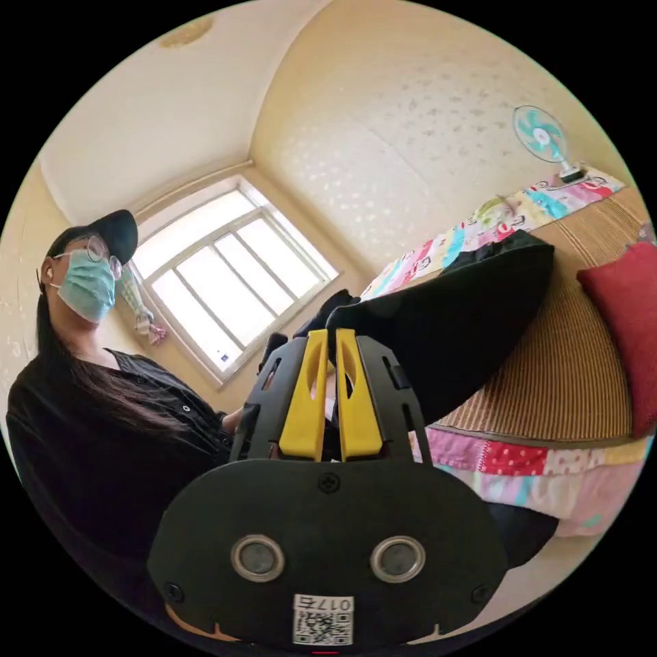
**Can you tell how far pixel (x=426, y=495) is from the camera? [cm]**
Approx. 3.9 cm.

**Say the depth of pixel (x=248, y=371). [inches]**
Approx. 72.9 in.

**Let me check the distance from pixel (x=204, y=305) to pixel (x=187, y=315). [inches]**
Approx. 8.5 in.

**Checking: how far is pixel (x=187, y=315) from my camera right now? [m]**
Approx. 1.739 m.

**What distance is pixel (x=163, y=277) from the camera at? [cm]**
Approx. 163.7 cm.

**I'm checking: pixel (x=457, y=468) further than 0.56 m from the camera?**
Nope.

